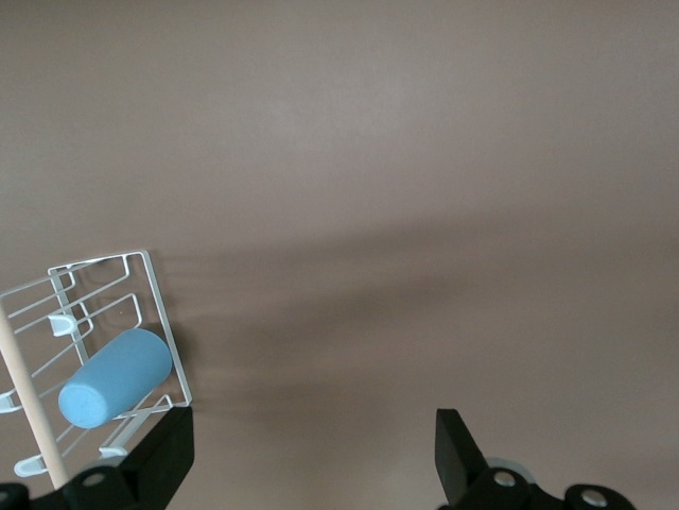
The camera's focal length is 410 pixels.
How far forward until the jaws are level with the light-blue cup at (133,363) (inches)? Roughly is fine. -> about 11 inches
Whether the light-blue cup at (133,363) is to the gripper's right. -> no
